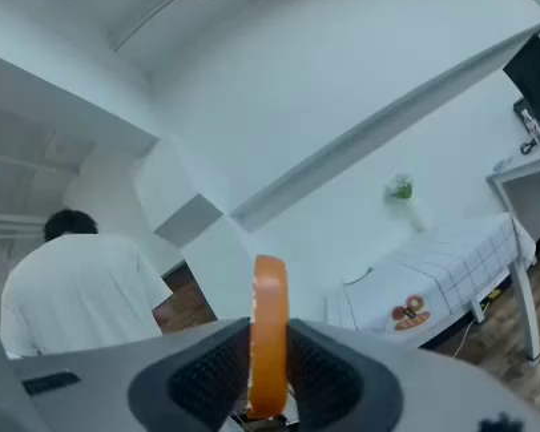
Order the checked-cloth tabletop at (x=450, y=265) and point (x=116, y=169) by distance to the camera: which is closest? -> The checked-cloth tabletop at (x=450, y=265)
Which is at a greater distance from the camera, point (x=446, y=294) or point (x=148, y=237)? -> Point (x=148, y=237)
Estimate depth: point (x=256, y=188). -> 115.2 cm
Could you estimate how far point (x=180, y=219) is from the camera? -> 111.6 cm
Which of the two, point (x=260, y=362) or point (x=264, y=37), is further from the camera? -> Point (x=264, y=37)
